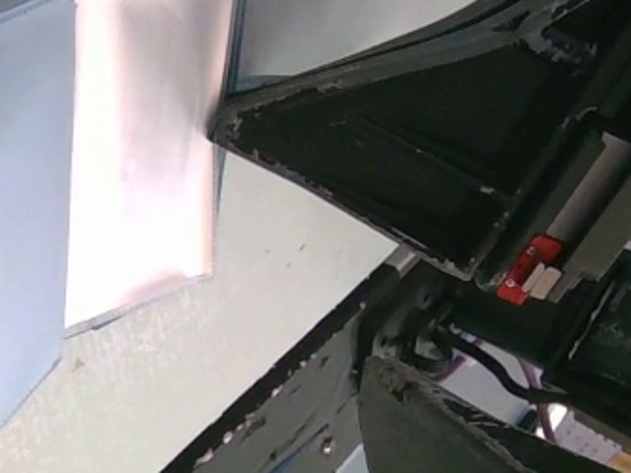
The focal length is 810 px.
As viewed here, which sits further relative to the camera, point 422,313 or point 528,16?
point 422,313

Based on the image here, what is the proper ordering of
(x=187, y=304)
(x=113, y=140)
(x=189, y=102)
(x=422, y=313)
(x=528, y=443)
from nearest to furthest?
(x=528, y=443), (x=113, y=140), (x=189, y=102), (x=187, y=304), (x=422, y=313)

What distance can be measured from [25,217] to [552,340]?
33.6cm

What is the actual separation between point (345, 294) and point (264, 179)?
11.6cm

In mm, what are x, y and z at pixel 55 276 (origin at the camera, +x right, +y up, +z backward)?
(-62, -9, -186)

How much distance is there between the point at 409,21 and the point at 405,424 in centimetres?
23.3

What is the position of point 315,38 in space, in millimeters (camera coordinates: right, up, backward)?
(-2, 66, -279)

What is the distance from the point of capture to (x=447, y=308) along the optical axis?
471 mm

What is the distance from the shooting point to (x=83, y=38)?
0.181 meters

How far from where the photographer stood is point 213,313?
0.973ft

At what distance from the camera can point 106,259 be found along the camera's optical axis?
0.717 feet

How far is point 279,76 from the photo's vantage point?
0.269 meters

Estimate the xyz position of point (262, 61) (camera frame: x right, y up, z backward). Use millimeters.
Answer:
(-18, 55, -258)

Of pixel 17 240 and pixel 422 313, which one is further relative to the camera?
pixel 422 313

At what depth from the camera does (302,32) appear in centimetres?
27.0

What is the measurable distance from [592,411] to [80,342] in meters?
0.280

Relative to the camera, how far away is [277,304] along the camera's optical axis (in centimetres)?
33.8

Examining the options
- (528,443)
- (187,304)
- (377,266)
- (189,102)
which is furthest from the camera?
(377,266)

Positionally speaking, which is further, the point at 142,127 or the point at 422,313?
the point at 422,313

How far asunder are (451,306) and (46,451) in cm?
27.8

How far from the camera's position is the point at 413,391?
0.414ft

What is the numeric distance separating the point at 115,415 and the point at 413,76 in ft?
0.481

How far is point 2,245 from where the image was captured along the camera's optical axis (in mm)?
158
